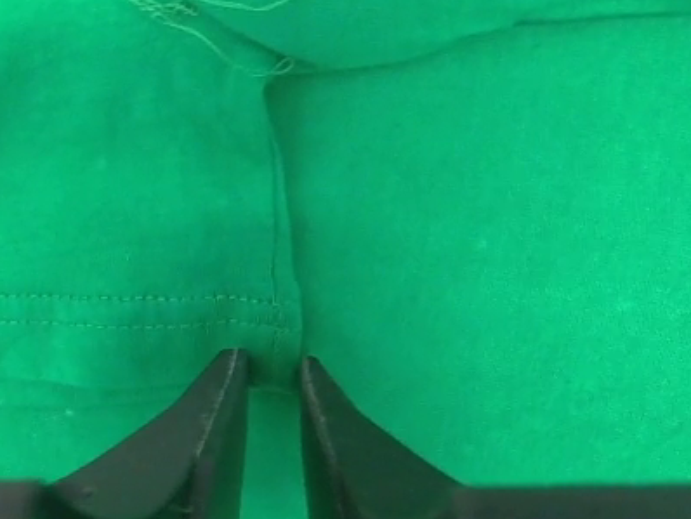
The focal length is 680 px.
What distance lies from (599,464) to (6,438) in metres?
0.13

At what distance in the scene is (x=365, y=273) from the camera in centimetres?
13.9

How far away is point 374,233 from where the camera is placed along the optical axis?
13.6 centimetres

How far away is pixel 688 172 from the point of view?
13.1cm

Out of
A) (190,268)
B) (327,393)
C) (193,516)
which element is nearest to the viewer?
(193,516)

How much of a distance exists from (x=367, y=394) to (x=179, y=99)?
0.07 m

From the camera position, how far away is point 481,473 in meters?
0.15

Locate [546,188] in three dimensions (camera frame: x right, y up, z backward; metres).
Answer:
(0.037, 0.013, -0.133)

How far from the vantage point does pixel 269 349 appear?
0.14 m

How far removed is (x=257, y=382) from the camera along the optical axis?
0.15 metres

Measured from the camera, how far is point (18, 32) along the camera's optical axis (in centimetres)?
12.5

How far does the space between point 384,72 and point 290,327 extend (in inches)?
2.10

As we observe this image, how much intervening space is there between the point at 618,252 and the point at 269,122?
7.1cm

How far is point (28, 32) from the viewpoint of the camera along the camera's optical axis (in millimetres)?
125

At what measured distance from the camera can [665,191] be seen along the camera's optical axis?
132 millimetres

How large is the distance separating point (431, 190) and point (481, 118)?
0.02 meters

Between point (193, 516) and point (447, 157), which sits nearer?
point (193, 516)

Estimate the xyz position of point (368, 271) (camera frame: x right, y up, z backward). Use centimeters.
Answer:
(0.4, -0.3, -13.9)

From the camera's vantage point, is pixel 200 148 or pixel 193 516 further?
pixel 200 148

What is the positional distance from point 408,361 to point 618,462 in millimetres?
49

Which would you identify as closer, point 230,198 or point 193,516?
point 193,516

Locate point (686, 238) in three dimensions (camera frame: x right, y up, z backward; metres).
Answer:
(0.063, 0.004, -0.133)

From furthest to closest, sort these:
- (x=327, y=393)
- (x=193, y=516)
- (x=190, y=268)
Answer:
(x=190, y=268), (x=327, y=393), (x=193, y=516)
